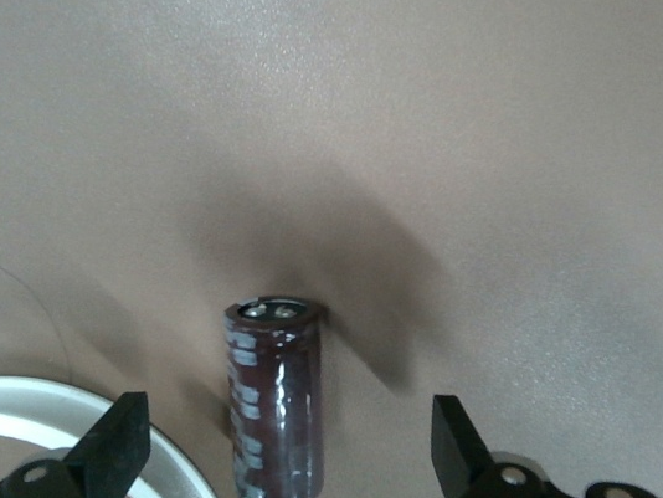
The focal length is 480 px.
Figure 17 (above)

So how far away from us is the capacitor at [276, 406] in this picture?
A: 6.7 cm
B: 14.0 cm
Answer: B: 14.0 cm
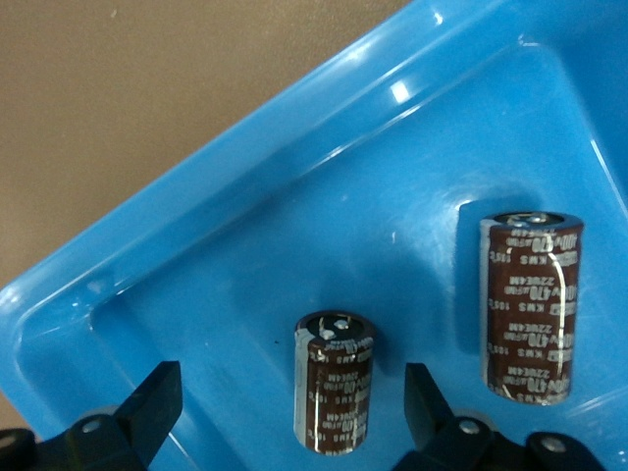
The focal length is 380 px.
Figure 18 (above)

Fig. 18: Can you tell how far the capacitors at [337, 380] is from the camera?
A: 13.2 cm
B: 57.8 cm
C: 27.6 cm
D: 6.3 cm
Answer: A: 13.2 cm
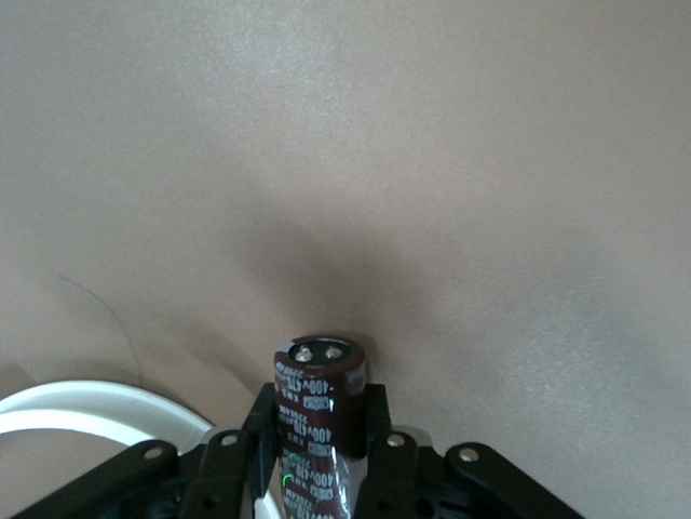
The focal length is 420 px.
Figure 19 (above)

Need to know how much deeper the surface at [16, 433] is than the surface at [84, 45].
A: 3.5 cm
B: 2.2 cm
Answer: A: 3.5 cm
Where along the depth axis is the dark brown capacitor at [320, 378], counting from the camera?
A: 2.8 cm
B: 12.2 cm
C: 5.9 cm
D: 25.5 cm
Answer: B: 12.2 cm
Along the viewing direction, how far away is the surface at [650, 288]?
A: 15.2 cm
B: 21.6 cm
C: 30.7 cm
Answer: A: 15.2 cm
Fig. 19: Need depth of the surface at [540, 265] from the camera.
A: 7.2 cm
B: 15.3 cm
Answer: B: 15.3 cm
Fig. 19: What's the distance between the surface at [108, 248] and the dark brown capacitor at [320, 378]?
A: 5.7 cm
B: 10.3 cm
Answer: B: 10.3 cm
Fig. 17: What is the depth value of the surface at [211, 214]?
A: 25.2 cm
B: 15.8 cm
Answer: B: 15.8 cm
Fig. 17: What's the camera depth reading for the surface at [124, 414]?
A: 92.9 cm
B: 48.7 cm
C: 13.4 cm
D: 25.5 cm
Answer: C: 13.4 cm
